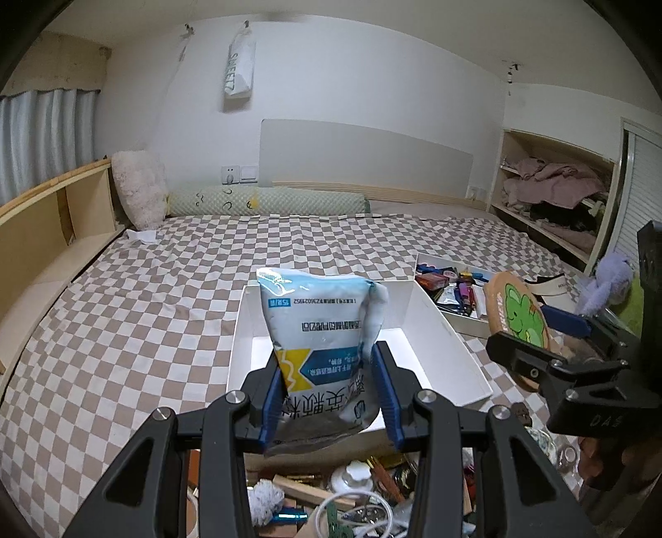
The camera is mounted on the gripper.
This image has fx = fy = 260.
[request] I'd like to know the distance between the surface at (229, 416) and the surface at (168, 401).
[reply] 36.1 cm
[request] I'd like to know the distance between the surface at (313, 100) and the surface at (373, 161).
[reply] 41.1 cm
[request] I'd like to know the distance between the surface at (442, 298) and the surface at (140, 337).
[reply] 68.2 cm
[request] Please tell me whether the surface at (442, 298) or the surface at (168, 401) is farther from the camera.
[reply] The surface at (442, 298)
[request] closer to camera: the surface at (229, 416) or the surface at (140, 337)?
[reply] The surface at (229, 416)
